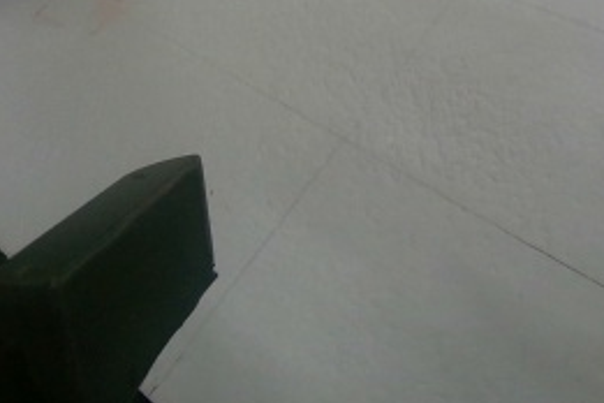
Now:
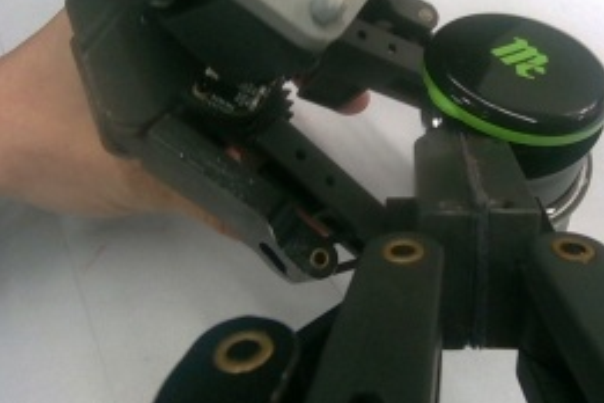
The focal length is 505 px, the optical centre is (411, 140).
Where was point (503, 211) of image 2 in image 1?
moved
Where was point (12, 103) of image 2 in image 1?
out of view
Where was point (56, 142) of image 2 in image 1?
out of view
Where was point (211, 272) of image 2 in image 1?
out of view
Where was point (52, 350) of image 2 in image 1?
out of view
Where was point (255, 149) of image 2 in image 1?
out of view
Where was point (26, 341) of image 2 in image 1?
out of view
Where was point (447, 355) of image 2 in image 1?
out of view
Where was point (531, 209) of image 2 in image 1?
on the gripper
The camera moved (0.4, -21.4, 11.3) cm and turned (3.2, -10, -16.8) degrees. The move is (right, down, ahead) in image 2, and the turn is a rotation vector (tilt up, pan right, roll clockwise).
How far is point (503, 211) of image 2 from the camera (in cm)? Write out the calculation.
In image 1: it moved, so can't triangulate
Estimated depth ~ 7.4 cm
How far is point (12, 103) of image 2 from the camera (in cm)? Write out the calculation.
In image 1: out of view, so can't triangulate
Estimated depth ~ 14.3 cm
